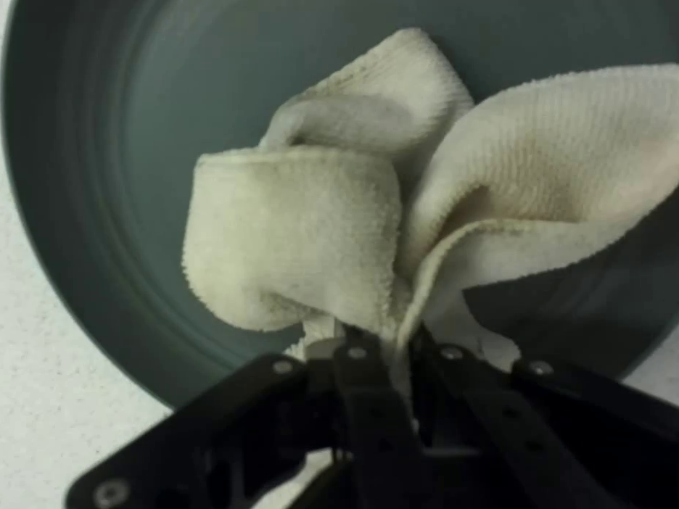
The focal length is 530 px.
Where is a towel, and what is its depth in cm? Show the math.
Location: (458, 165)
Edges: (194, 178), (640, 219)
Apparent size = √((640 - 194)² + (219 - 178)²) = 448 px
Real size ≈ 12.4 cm
Depth = focal length · real size / apparent size = 530 · 12.4 / 448 = 14.7 cm
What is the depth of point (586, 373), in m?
0.118
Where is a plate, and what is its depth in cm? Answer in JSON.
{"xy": [149, 84], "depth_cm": 21.2}
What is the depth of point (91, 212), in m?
0.230
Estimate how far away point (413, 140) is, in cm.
18.0
